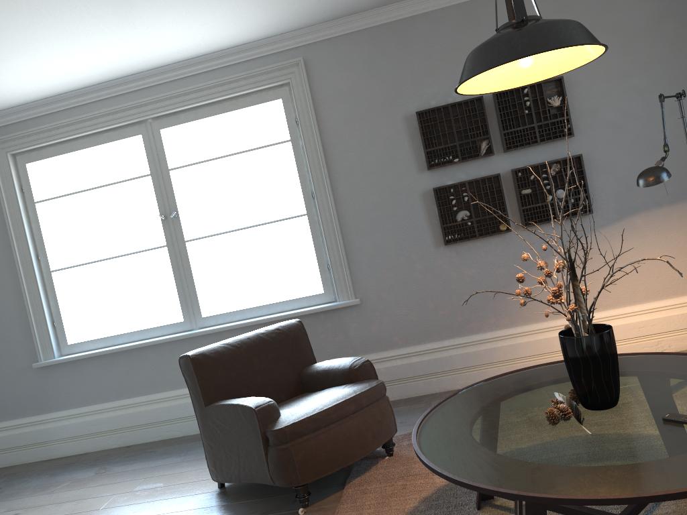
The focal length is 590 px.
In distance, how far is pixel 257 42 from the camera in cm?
426

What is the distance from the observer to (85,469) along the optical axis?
426 centimetres

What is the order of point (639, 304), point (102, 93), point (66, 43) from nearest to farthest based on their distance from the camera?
1. point (66, 43)
2. point (639, 304)
3. point (102, 93)

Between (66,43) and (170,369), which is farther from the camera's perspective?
(170,369)

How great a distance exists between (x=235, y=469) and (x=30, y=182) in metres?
3.01

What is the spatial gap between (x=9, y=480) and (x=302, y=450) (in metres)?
2.89

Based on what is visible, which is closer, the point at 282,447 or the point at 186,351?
the point at 282,447

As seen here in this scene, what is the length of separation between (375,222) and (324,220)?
0.37 m

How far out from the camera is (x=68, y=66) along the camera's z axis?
3968 millimetres

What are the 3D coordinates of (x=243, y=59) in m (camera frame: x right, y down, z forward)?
(-0.73, -1.42, 4.35)

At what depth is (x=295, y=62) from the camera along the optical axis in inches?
168

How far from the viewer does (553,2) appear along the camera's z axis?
4037 millimetres

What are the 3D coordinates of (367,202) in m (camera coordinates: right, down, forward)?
(0.17, -0.37, 4.30)

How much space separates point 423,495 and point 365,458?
635 millimetres

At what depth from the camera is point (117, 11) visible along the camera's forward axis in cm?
332

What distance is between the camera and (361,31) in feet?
13.9

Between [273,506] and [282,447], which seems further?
[273,506]

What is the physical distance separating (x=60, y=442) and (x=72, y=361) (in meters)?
0.66

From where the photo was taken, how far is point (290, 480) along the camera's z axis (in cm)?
277

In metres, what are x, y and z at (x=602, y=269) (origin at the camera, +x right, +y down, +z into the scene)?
(1.78, 0.11, 4.10)

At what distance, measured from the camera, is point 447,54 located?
13.6 ft

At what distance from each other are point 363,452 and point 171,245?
239 cm

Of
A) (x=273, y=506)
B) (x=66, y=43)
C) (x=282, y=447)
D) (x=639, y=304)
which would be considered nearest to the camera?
(x=282, y=447)
